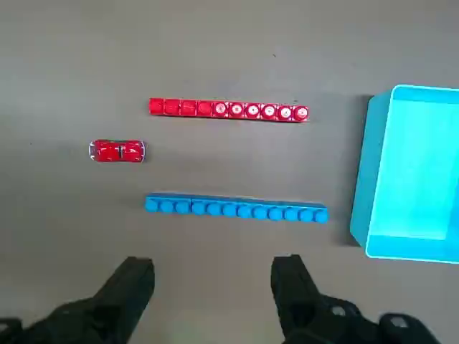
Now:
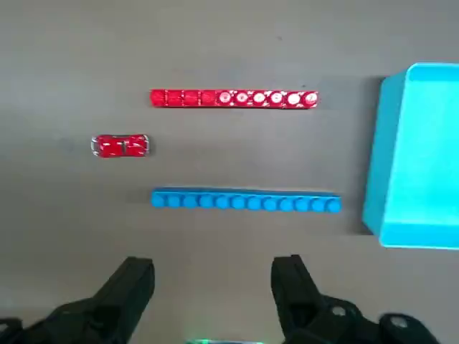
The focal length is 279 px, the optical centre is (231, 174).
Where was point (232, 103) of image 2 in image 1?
[227, 114]
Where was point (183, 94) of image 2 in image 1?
[180, 104]
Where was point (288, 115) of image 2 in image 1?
[280, 127]
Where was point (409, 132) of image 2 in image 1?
[393, 148]
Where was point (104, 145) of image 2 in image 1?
[101, 150]
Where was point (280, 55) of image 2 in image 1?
[275, 71]
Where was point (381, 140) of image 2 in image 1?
[368, 155]
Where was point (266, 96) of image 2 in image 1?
[260, 109]
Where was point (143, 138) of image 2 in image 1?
[140, 145]
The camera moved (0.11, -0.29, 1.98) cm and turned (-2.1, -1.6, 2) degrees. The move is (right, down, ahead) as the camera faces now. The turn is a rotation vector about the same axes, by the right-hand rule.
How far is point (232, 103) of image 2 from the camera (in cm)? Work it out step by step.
Same point in image 1: (227, 114)
Lens distortion: small
Corrected for the turn = (227, 114) rotated by (2.1, 1.6, -2) degrees = (233, 103)
Shift in x = 233 - 232 = 1 px, too small to triangulate
Depth by eye ≈ 51.4 cm
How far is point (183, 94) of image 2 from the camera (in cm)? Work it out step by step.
Same point in image 1: (180, 104)
Lens distortion: small
Corrected for the turn = (180, 104) rotated by (2.1, 1.6, -2) degrees = (185, 95)
Shift in x = 185 - 183 = 2 px, too small to triangulate
Depth by eye ≈ 51.0 cm
